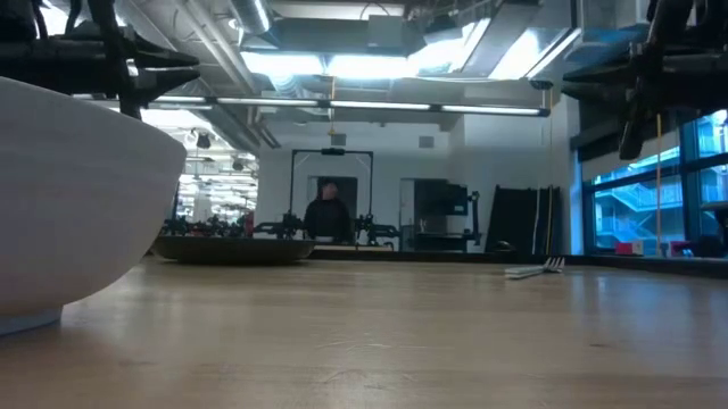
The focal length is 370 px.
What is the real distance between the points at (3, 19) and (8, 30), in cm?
1.0
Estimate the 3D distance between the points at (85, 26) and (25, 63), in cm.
9.5
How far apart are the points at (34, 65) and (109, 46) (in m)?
0.072
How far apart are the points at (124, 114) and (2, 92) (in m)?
0.109
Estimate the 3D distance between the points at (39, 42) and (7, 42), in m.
0.025
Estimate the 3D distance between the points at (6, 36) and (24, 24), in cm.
2.2
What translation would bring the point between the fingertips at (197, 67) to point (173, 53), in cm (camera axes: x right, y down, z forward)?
-1.9, -0.8, -2.3
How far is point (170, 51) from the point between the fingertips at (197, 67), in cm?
3.4
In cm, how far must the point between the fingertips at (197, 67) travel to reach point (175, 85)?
3.7
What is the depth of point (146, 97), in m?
0.442
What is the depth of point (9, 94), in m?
0.389
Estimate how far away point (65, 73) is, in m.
0.391
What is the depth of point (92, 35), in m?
0.418
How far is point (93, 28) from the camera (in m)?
0.439
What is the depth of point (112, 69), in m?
0.427
